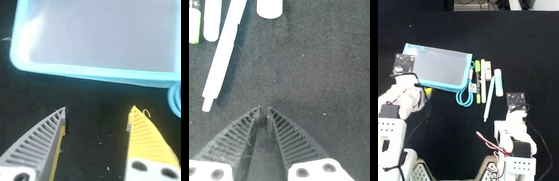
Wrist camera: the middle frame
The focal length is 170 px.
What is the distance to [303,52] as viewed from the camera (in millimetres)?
152

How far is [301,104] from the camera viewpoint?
0.150 meters

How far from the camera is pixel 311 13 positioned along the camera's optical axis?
149 millimetres

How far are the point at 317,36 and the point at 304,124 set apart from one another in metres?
0.080

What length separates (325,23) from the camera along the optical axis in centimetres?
15.0

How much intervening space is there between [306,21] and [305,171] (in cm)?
12.2

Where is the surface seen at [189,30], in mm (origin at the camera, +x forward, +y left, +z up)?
(147, 77, 51)

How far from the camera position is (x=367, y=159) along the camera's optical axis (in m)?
0.151

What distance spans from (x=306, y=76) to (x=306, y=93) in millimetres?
15

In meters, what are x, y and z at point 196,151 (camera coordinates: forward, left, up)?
(0.149, 0.072, -0.053)

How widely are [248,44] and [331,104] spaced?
0.092 metres

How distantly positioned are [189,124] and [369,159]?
0.161m

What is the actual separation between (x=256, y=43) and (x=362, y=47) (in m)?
0.095

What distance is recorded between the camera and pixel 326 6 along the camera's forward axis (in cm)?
14.9

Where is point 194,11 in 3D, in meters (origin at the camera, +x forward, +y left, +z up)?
(0.145, 0.072, 0.067)

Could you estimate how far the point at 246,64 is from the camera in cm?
15.2

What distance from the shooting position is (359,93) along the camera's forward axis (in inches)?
5.96

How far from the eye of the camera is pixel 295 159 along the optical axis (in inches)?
3.30
